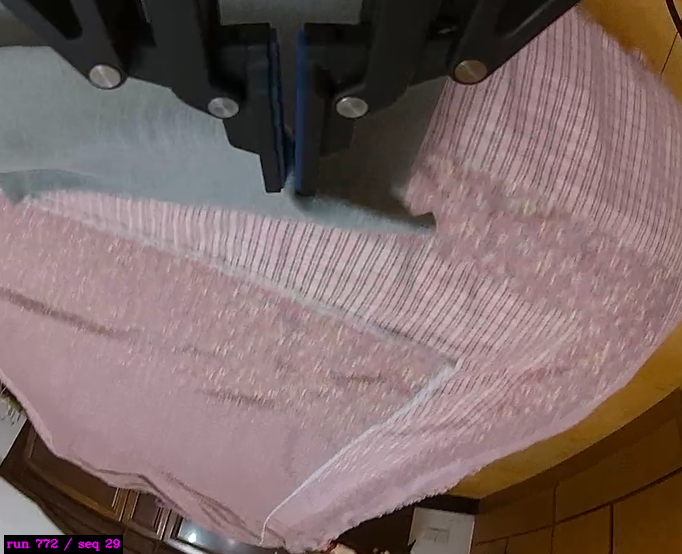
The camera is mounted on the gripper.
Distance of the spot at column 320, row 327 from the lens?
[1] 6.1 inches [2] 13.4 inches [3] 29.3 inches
2
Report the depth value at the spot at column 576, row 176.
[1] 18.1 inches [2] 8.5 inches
2
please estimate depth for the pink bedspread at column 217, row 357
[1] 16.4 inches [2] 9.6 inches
1
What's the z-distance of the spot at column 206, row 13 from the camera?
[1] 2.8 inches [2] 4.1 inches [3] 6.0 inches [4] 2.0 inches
4
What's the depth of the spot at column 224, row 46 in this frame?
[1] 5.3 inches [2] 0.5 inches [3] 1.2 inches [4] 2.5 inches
4
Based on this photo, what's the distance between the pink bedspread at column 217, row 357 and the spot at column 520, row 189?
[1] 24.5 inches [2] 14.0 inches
2
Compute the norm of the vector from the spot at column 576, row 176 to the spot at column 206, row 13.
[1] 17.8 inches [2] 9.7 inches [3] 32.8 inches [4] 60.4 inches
2
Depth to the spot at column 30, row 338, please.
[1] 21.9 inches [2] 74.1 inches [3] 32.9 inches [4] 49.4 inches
1
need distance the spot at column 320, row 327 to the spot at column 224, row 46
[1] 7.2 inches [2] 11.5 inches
2
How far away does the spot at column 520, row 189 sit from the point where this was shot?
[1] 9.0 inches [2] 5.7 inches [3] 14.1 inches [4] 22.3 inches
1
